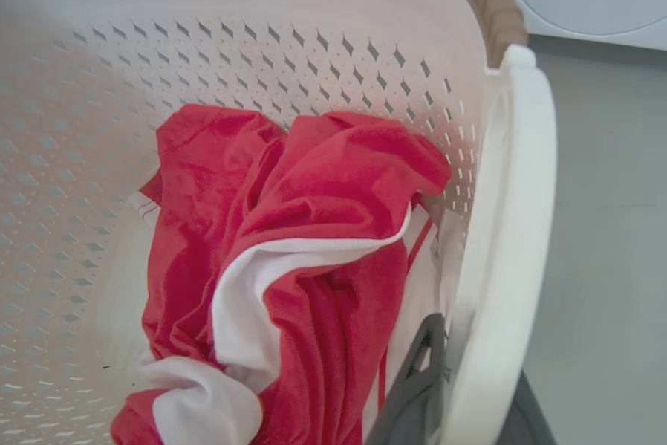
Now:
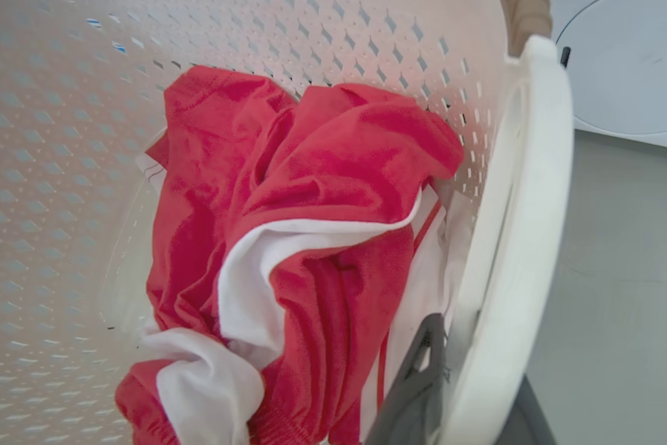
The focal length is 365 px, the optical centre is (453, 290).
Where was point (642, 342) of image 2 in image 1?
[590, 314]
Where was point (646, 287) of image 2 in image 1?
[590, 261]
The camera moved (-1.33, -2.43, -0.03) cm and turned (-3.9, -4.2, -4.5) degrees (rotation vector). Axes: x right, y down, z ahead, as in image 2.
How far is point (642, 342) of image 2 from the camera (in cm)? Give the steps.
Same point in image 1: (590, 314)
Lens distortion: small
With the camera's turn undone = (590, 314) rotated by (3.9, 4.2, 4.5) degrees = (620, 302)
Parallax in y = 302 − 342 = -40 px
Pixels from centre = 302 − 290 = 12 px
Depth = (focal length × move down − pixels from centre × move ahead) ÷ parallax = (365 × (-2.43) − 12 × (-0.03)) ÷ (-40) = (-886.95 − (-0.36)) ÷ (-40) = -886.59 ÷ (-40) = 22.2 cm
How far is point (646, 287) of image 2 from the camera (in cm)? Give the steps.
Same point in image 1: (590, 261)
Lens distortion: small
With the camera's turn undone = (590, 261) rotated by (3.9, 4.2, 4.5) degrees = (625, 247)
Parallax in y = 247 − 287 = -40 px
Pixels from centre = 247 − 290 = -43 px
Depth = (focal length × move down − pixels from centre × move ahead) ÷ parallax = (365 × (-2.43) − (-43) × (-0.03)) ÷ (-40) = (-886.95 − 1.29) ÷ (-40) = -888.24 ÷ (-40) = 22.2 cm
